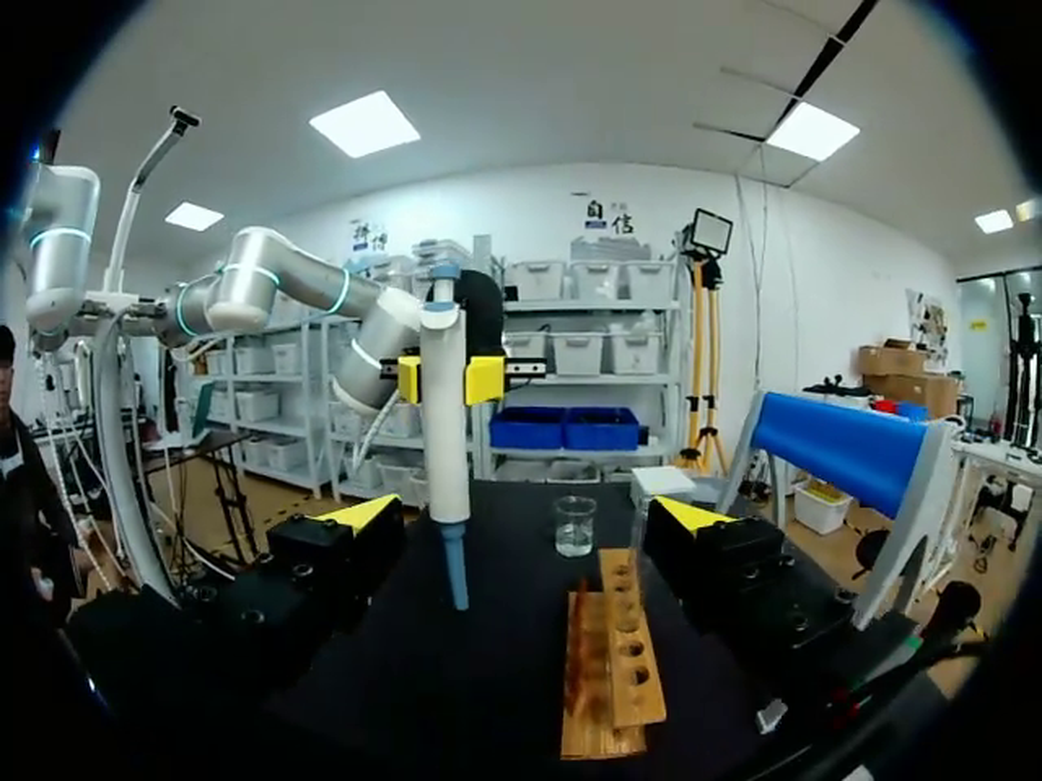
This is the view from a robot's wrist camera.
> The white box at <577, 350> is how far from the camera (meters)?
1.83 metres or so.
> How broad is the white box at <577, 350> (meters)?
Best guess: 0.25 metres.
